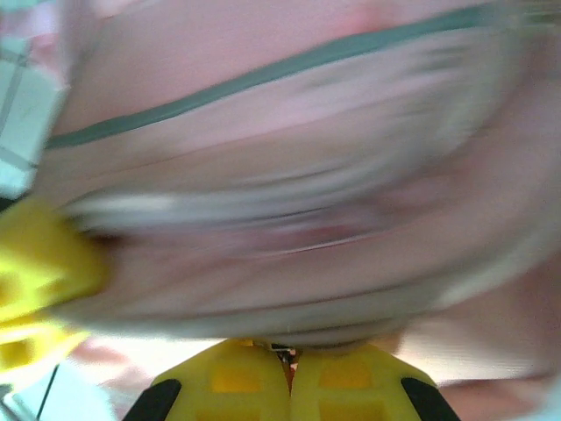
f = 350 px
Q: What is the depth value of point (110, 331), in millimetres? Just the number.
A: 97
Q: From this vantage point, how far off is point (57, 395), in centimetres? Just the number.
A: 30
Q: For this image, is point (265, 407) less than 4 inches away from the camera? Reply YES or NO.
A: YES
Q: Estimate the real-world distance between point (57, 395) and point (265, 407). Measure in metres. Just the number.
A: 0.34
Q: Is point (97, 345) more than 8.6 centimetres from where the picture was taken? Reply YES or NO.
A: YES
